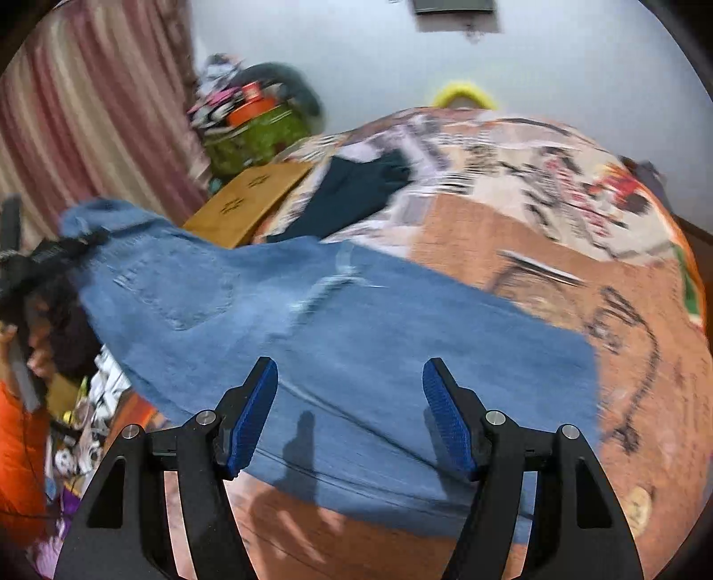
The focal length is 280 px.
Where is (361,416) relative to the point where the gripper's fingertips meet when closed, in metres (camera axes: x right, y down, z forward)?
(0.006, 0.034, 0.021)

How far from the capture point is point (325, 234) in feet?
1.193

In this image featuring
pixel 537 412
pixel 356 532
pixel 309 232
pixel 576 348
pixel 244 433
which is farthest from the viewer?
pixel 309 232

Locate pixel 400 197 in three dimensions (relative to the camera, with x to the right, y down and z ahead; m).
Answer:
(0.067, -0.127, 0.340)

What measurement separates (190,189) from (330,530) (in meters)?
1.813

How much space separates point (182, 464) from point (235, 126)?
1649mm

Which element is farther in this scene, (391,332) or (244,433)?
(391,332)

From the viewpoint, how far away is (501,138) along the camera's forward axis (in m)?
0.478

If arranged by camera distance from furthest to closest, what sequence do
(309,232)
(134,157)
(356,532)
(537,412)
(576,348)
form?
(134,157) > (309,232) > (576,348) > (537,412) > (356,532)

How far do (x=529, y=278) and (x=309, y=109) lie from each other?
1649 mm

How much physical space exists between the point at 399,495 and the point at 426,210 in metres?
0.295

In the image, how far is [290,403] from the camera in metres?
0.161

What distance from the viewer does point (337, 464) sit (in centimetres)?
12.9

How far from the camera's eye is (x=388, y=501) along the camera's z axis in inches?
4.36

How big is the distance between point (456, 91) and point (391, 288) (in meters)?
1.385

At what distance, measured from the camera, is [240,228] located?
633mm

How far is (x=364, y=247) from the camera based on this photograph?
28.5 cm

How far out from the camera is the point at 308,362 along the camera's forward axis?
186 mm

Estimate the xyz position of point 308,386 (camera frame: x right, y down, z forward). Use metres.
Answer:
(-0.026, 0.058, 0.170)

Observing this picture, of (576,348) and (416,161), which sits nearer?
(576,348)

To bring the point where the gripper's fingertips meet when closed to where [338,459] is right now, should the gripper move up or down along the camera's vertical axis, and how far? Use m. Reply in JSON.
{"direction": "down", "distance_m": 0.052}

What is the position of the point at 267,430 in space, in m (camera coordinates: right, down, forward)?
(-0.049, 0.082, 0.148)

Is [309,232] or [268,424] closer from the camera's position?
[268,424]

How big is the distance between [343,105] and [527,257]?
155.2cm

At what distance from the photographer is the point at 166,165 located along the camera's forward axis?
1.251m

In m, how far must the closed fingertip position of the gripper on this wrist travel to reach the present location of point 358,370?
0.051

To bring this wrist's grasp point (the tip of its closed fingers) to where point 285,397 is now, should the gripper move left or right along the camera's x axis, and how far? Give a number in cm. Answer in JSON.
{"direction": "left", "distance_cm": 4.1}
